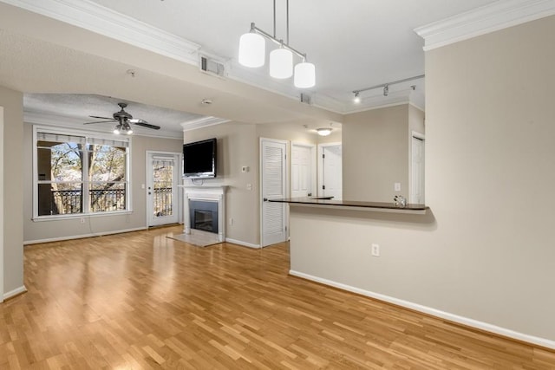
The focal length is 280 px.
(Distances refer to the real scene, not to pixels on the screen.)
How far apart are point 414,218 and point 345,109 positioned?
2914 mm

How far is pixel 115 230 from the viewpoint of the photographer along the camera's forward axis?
22.4ft

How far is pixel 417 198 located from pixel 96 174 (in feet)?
22.9

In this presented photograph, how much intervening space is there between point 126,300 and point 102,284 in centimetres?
73

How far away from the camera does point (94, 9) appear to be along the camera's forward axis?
7.25 feet

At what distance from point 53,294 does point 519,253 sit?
15.4ft

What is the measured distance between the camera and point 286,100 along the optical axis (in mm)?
4023

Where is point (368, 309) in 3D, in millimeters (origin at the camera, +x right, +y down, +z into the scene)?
(905, 1236, 2748)

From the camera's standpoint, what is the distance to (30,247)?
216 inches

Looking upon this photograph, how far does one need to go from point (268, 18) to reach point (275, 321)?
2.72m

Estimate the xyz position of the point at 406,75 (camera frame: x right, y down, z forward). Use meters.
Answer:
(1.76, -1.50, 3.80)

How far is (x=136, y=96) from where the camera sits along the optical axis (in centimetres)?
322

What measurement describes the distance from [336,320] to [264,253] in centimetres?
251

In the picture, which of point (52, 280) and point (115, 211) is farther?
point (115, 211)

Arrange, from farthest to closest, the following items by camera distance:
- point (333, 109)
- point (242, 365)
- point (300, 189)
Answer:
1. point (300, 189)
2. point (333, 109)
3. point (242, 365)

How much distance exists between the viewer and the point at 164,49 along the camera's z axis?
2656mm

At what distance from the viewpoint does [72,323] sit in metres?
2.53

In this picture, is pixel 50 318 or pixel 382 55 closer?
pixel 50 318

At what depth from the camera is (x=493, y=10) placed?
2277mm

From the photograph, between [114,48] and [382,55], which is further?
[382,55]

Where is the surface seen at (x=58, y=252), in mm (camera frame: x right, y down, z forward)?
(-4028, 1244, 5109)

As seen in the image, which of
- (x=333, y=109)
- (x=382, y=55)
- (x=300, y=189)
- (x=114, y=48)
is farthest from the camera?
(x=300, y=189)

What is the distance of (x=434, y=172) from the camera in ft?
8.58
